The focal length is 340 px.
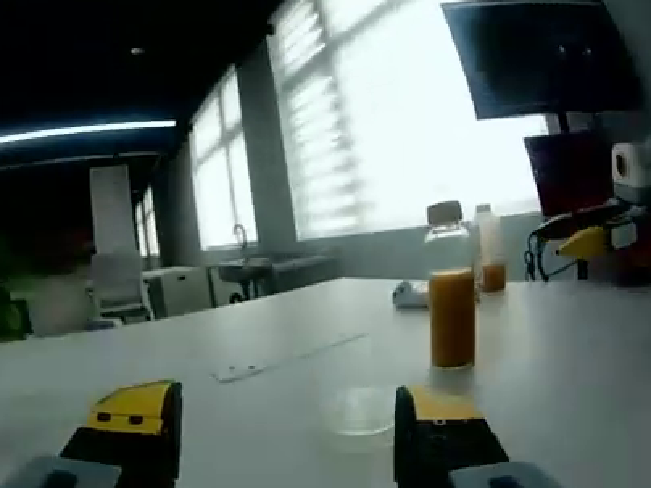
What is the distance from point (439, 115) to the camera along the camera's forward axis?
1.41 meters

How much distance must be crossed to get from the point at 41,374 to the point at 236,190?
2.85 meters

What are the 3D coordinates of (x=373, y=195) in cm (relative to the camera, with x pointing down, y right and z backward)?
(-25.6, 25.6, -179.7)

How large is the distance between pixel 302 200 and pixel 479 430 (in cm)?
224.8

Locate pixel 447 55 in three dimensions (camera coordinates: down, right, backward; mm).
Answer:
(-839, 579, -1308)

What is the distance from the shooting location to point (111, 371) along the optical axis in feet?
1.68

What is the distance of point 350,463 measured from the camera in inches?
10.21

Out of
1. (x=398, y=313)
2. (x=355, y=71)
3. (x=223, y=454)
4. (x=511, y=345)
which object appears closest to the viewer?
(x=223, y=454)

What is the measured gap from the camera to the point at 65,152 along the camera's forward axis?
12.063ft

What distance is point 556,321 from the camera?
1.576ft

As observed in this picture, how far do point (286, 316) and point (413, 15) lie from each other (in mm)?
1516

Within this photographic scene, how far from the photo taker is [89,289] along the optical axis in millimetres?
2274

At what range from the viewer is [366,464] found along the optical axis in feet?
0.83

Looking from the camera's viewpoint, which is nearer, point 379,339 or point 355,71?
point 379,339

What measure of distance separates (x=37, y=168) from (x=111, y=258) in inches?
122.74

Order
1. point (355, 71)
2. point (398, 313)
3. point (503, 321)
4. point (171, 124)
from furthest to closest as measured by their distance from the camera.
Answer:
point (171, 124)
point (355, 71)
point (398, 313)
point (503, 321)

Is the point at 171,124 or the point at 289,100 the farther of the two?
the point at 171,124

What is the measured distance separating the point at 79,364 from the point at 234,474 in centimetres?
51.1

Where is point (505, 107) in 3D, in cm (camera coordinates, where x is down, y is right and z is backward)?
(-35.0, 48.4, -75.6)

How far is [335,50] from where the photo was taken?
1845 mm

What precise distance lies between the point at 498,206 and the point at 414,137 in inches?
20.90

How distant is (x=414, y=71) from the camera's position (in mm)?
1463
